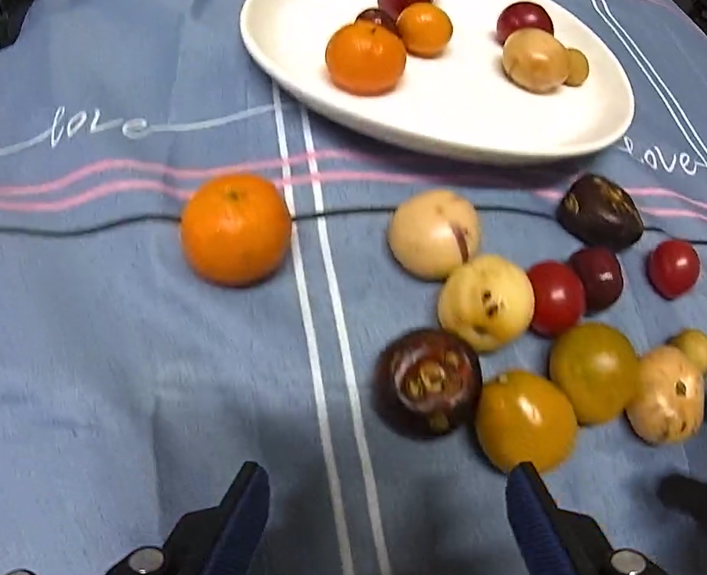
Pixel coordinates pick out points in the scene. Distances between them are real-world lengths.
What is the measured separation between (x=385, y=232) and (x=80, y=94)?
214mm

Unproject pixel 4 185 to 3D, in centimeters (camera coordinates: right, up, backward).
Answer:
(-19.6, 6.4, -20.8)

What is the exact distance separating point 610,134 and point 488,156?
81 millimetres

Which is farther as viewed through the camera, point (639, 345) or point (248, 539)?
point (639, 345)

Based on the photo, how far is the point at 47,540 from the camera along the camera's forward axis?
0.133 metres

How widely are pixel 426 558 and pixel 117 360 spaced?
14.3 cm

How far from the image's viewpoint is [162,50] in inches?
10.52

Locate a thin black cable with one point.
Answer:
[80,232]

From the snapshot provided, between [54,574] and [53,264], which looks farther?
[53,264]

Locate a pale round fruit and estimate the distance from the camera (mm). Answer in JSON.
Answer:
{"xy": [667, 393], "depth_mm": 162}

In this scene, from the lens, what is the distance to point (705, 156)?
0.282m

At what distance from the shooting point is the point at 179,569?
70 millimetres

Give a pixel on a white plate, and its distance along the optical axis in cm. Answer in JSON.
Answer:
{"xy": [461, 114], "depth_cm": 25.6}

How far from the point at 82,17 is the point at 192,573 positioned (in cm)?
40.9

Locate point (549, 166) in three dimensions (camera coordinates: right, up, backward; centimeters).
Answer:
(11.2, 7.3, -25.2)

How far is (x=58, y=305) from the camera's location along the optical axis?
0.591ft

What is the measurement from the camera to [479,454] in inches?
6.73

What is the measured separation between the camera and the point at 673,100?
12.21 inches

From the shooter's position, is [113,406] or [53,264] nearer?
[113,406]

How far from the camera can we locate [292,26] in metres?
0.274
